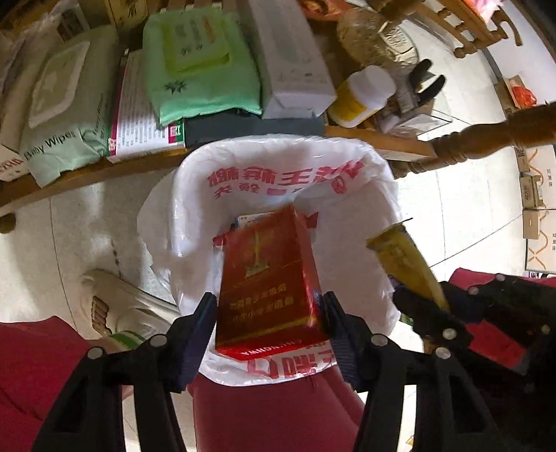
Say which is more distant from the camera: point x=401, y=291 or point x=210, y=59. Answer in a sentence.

Between point x=401, y=291 and point x=210, y=59, the object deeper in the scene is point x=210, y=59.

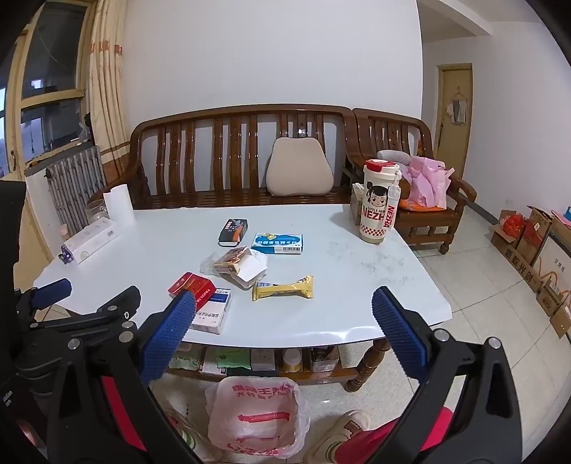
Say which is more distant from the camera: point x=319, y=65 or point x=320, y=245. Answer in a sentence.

Between point x=319, y=65 and point x=320, y=245, the object deeper in the scene is point x=319, y=65.

